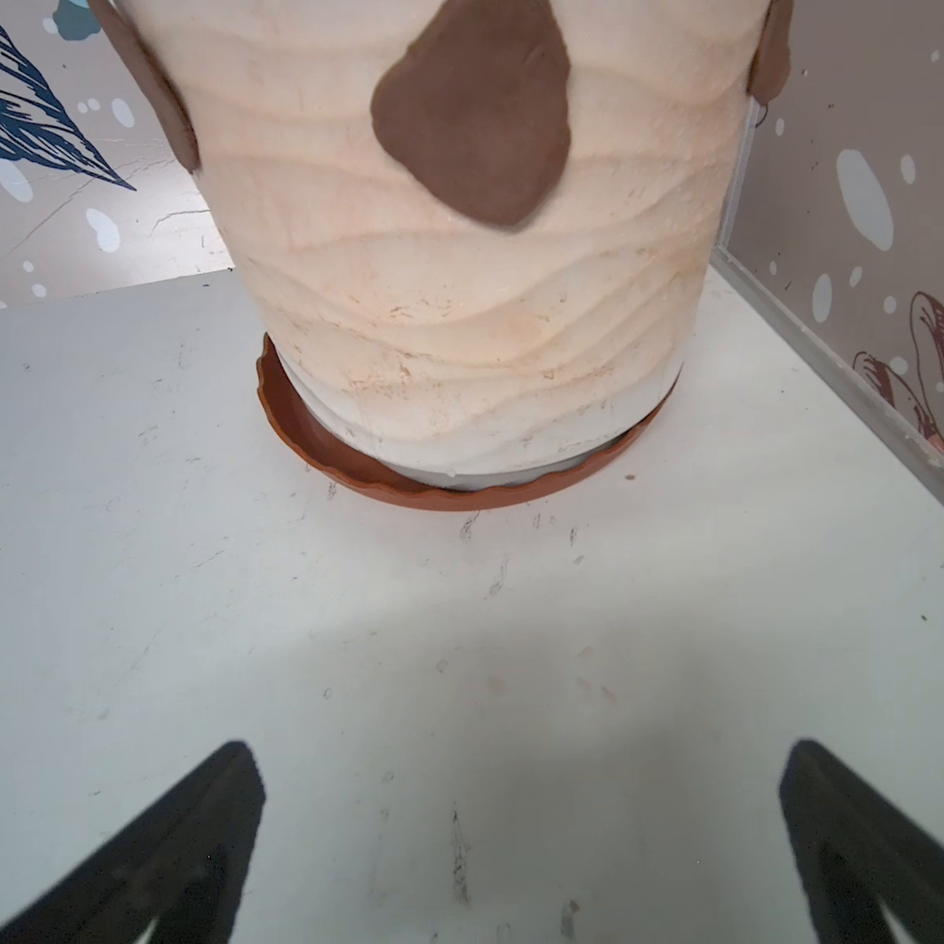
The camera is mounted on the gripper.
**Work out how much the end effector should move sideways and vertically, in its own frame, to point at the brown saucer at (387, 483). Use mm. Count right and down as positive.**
[-58, 20]

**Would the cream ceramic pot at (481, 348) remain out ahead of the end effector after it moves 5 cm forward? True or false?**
True.

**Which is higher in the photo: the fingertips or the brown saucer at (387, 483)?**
The brown saucer at (387, 483).

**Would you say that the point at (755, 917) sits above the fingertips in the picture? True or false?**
False.

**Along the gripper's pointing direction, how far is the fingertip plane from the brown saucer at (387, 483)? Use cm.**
13.8

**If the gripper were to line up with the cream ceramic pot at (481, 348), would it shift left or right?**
left

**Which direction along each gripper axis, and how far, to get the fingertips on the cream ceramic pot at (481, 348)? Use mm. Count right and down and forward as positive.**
[-12, -46, 96]

